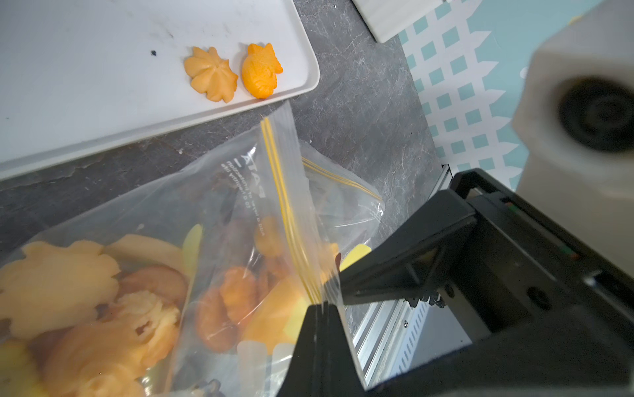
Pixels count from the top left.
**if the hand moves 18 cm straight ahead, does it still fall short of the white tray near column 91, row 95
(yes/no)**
No

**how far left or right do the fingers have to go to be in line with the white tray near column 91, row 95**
Looks like 143 mm to the left.

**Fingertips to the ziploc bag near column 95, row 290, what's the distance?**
About 110 mm from the ziploc bag near column 95, row 290.

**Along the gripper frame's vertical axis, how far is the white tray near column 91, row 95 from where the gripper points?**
Move the gripper 76 mm up.

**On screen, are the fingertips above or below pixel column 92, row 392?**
The fingertips appear above pixel column 92, row 392 in the photo.

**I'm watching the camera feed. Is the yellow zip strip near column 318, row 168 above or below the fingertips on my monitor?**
In the shot, the yellow zip strip near column 318, row 168 is above the fingertips.

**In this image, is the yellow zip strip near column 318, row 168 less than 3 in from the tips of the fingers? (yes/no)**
No

